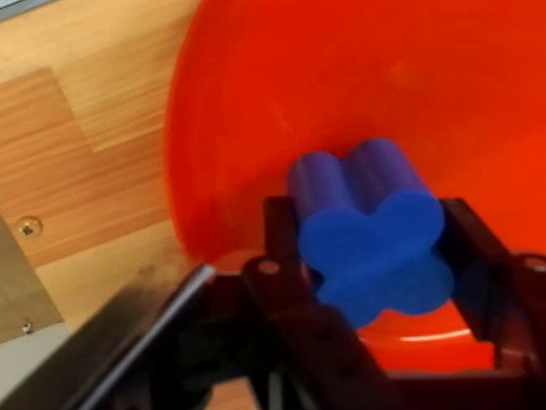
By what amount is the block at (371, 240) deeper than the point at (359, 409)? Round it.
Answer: about 0.07 m
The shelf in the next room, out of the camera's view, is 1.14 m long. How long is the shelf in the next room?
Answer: The shelf in the next room is 1.14 m long.
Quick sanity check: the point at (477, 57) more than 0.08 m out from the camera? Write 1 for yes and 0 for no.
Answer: 1
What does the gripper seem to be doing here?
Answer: It seems to be picking up the blue lobed block from the orange-red dish or placing it there.
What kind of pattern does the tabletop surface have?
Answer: Wood grain in joined strips
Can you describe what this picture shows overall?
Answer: A dark gripper is closed around a blue block with rounded lobes, like a clover or flower shape. Beneath it is a smooth, round orange-red dish resting on a wooden surface. Some metal parts and screws show along the left side.
